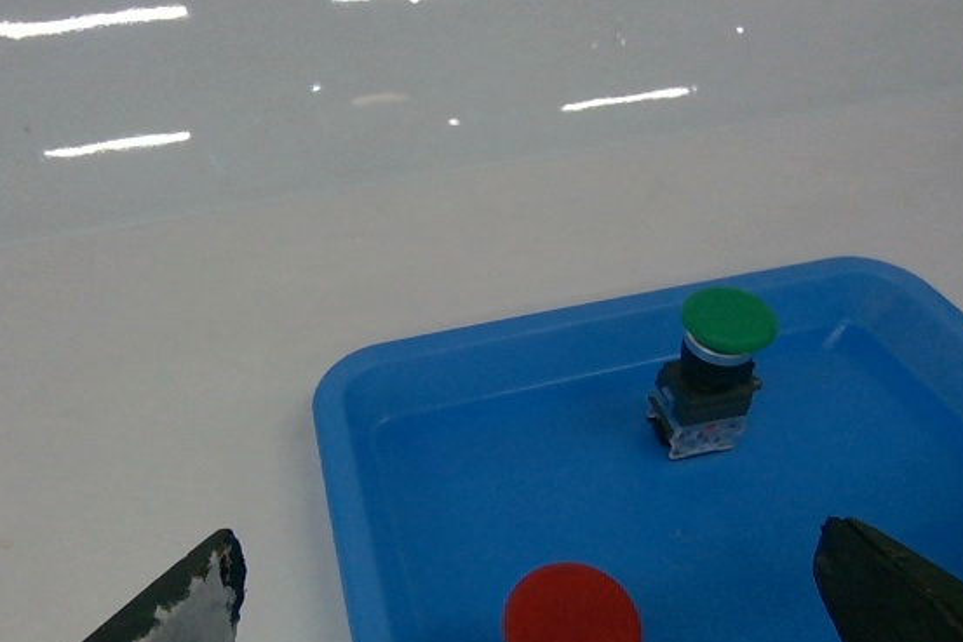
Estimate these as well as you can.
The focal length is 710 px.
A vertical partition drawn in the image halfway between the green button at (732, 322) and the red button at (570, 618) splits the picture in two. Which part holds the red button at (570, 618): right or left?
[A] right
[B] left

[B] left

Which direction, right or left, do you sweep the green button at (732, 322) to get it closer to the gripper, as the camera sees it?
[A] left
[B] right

[A] left

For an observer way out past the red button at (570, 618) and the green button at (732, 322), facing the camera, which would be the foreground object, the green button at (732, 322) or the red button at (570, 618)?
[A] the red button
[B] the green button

[B] the green button

